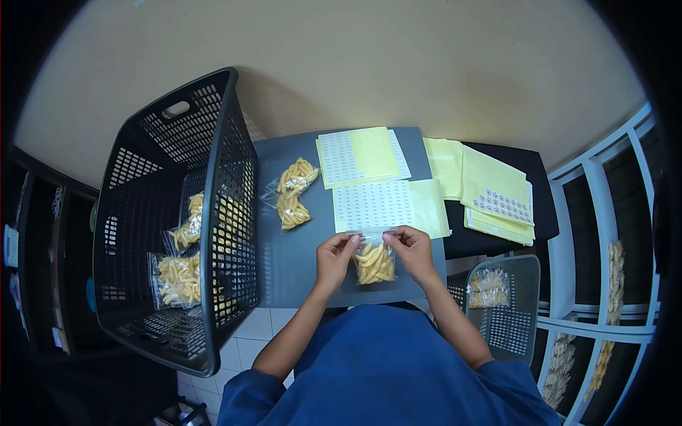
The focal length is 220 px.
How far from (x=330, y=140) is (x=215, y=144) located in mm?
385

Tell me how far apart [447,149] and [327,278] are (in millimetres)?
578

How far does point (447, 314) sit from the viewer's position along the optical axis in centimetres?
35.0

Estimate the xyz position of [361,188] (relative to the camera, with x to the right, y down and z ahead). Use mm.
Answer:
(66, -98, 567)

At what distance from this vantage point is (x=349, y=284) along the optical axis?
1.753 ft

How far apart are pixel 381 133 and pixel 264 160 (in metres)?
0.354

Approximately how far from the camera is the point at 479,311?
0.874m

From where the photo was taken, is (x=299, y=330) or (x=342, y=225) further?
(x=342, y=225)

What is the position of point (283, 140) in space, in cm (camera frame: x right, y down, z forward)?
(-16.3, -26.5, 62.6)

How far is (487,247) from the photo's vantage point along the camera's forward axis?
1.947ft

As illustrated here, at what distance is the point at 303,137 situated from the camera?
61.8 centimetres

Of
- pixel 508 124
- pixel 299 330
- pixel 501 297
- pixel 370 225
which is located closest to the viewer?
pixel 299 330

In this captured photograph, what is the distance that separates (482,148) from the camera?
64.1 cm

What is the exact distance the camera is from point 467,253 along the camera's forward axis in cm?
60.3

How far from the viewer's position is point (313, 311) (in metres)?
0.385

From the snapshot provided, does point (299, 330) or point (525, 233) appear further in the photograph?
point (525, 233)

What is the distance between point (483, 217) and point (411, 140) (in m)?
0.330

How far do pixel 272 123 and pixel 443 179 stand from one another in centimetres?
54.0

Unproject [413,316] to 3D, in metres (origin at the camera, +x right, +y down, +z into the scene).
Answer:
(0.159, 0.188, 0.407)

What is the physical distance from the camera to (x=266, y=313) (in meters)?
1.300

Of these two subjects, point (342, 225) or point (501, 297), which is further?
point (501, 297)

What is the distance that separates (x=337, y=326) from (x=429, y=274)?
0.713 feet

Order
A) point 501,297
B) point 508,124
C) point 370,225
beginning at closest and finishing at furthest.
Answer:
point 370,225
point 508,124
point 501,297
